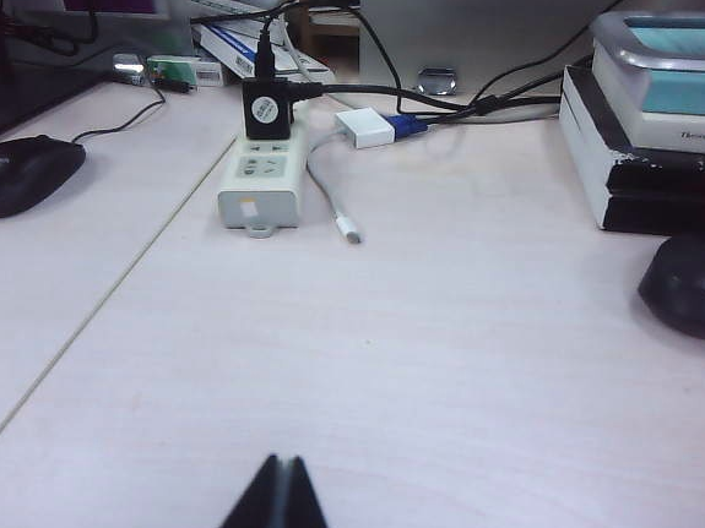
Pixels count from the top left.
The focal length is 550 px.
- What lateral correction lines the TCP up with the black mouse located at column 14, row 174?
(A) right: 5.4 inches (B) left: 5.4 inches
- (B)
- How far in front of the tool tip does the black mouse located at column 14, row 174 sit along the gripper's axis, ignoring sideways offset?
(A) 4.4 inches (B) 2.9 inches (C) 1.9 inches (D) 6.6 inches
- (D)
